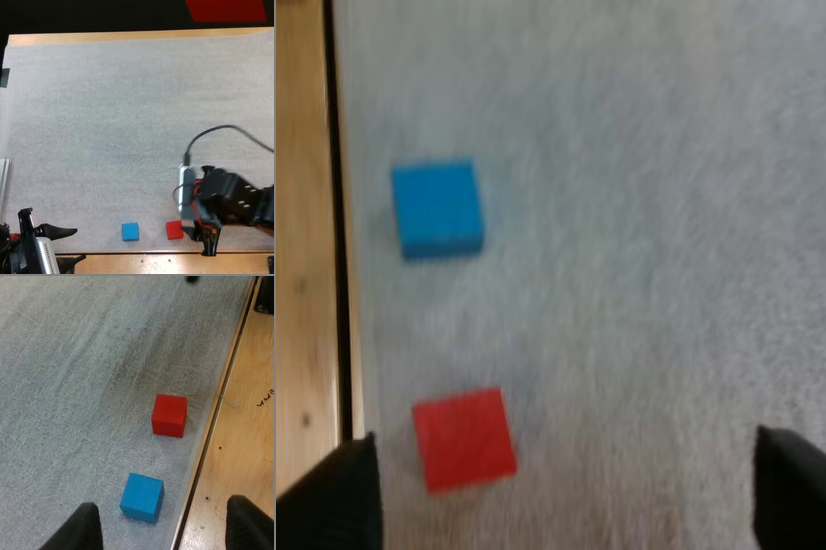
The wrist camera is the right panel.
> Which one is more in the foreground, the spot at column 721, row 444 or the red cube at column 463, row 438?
the red cube at column 463, row 438
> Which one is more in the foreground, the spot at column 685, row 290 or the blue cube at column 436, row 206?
the blue cube at column 436, row 206
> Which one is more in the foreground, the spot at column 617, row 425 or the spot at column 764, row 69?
the spot at column 617, row 425
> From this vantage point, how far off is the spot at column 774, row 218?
approximately 39.3 centimetres
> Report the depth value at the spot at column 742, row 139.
approximately 40.4 centimetres
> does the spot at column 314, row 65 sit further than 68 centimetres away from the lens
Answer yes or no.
no
